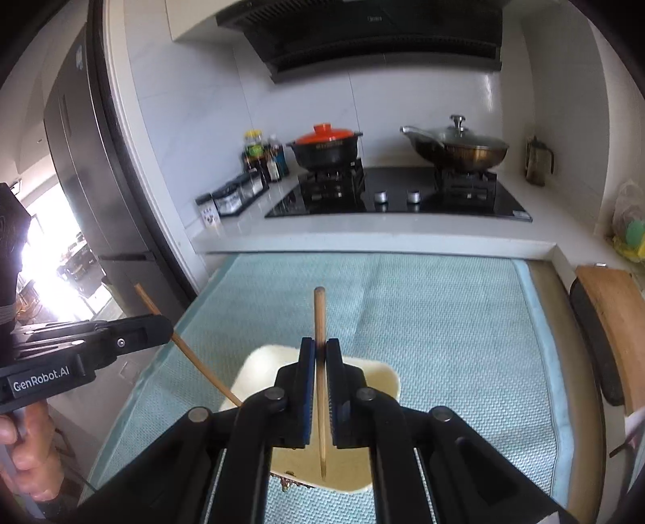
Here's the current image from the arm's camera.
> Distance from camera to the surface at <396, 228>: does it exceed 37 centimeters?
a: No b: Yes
b
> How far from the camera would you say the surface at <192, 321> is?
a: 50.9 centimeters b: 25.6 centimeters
a
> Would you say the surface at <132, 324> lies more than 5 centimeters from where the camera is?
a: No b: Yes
b
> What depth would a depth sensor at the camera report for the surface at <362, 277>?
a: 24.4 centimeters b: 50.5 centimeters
b
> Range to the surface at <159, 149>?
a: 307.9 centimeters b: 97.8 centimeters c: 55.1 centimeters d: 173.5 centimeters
c
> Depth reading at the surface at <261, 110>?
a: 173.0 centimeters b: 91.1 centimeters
b
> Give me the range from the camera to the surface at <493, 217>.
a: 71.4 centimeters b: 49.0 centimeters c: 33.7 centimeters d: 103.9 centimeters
b
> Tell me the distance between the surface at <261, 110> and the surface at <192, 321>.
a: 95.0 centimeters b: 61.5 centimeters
a
